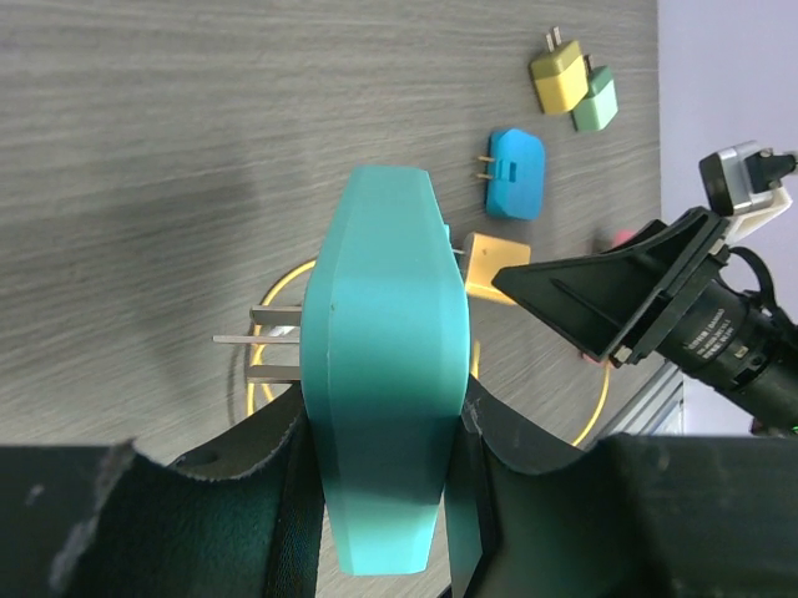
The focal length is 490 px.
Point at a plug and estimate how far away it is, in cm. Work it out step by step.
Position in the image: (557, 71)
Edges: (548, 34), (569, 111)
Apparent size = √((569 - 548)² + (111 - 34)²) = 80 px
Physical size ≈ 6.1 cm
Depth = focal length · physical size / apparent size = 490 · 6.1 / 80 = 37.4 cm
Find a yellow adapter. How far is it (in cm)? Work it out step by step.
Position in the image: (486, 254)
Edges: (485, 298), (500, 238)
Apparent size = √((500 - 485)² + (298 - 238)²) = 62 px
Physical size ≈ 4.4 cm
Depth = focal length · physical size / apparent size = 490 · 4.4 / 62 = 34.8 cm
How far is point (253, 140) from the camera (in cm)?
23.9
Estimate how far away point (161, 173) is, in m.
0.212
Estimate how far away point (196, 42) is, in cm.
21.6
